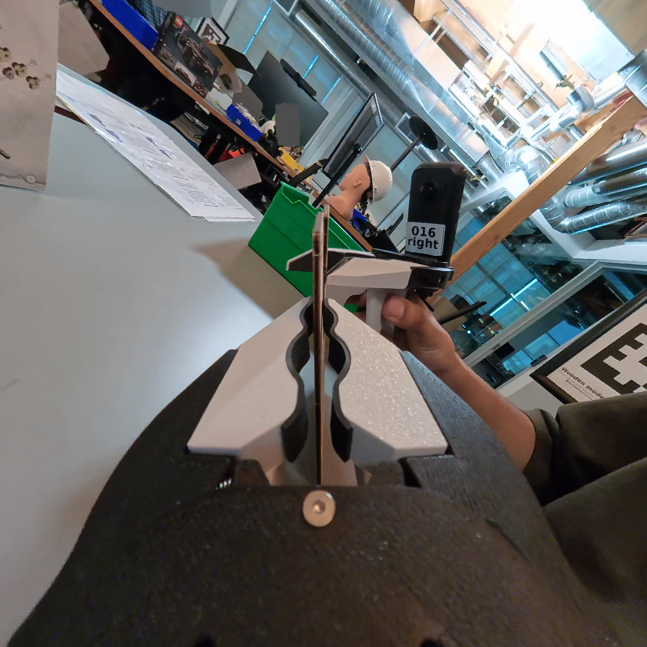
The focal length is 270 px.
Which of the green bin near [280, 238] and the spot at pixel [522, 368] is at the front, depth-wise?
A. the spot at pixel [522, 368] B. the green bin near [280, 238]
B.
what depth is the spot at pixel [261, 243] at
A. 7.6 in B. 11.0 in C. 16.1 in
C.
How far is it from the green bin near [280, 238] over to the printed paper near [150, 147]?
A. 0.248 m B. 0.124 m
A.
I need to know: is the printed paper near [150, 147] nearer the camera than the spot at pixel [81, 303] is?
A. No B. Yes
A.
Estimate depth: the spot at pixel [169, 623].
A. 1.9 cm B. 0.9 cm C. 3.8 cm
C.
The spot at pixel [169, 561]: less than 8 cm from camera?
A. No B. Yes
B.
